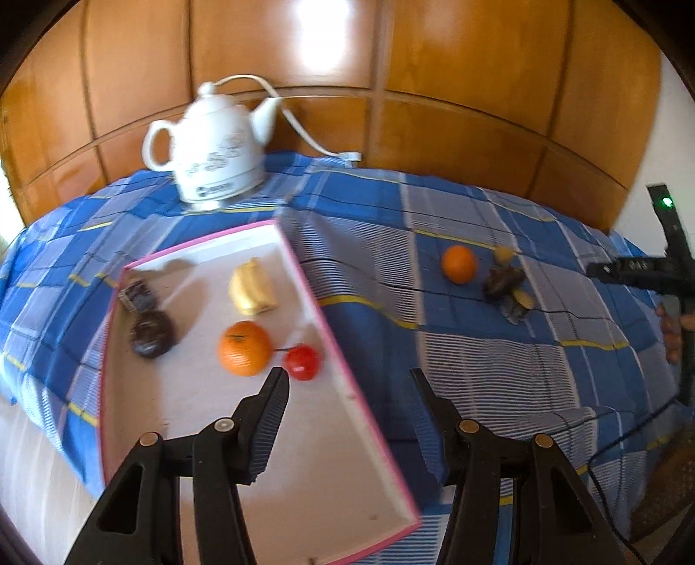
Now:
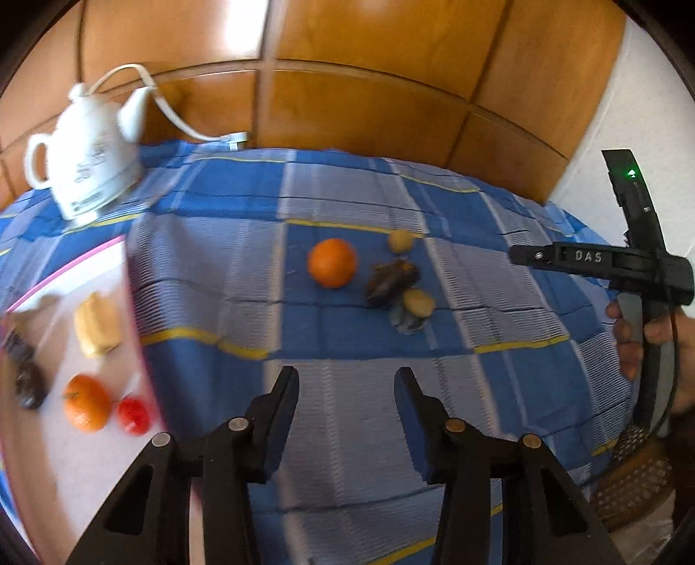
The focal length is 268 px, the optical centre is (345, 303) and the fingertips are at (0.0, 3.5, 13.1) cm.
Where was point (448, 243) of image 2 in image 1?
[535, 261]
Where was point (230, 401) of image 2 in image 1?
[400, 353]
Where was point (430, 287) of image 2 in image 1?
[528, 291]
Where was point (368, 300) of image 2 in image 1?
[486, 295]
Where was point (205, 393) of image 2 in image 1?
[379, 346]
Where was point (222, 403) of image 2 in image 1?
[394, 355]
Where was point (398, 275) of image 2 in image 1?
[511, 277]
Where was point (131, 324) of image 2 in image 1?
[301, 288]
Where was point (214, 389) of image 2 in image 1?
[385, 344]
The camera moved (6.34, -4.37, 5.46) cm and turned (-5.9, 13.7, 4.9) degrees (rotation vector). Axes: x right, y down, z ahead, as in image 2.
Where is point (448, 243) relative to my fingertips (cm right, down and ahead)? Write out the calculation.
Same point in image 1: (535, 261)
Lens distortion: too large to triangulate
Depth ≈ 31.7 cm
Right of the camera ≈ 13.2 cm
Down from the camera ≈ -7.6 cm
Offset = (right, down, depth) - fingertips = (13.2, -7.6, 31.7) - (0.0, 3.5, 13.1) = (13.2, -11.1, 18.6) cm
If I closed now, would that point be between the fingertips? no
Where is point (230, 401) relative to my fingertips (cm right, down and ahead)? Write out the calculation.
Same point in image 1: (400, 353)
Lens distortion: too large to triangulate
Depth ≈ 14.2 cm
Right of the camera ≈ -6.9 cm
Down from the camera ≈ 5.9 cm
Offset = (right, down, depth) - fingertips = (-6.9, 5.9, 14.2) - (0.0, 3.5, 13.1) = (-6.9, 2.4, 1.1) cm
If I closed now, would that point be between the fingertips? no
